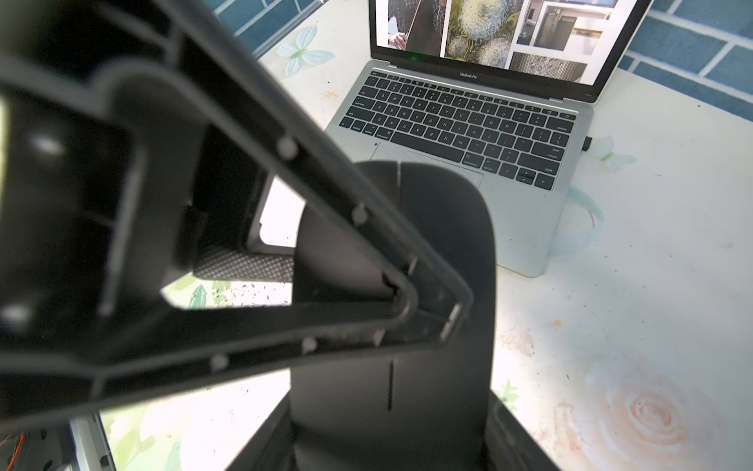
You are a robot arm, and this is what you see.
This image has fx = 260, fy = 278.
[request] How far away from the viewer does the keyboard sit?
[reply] 32 centimetres
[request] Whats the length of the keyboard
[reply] 28 centimetres
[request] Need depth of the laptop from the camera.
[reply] 34 centimetres
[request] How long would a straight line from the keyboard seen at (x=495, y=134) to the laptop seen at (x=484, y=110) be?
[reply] 4 centimetres
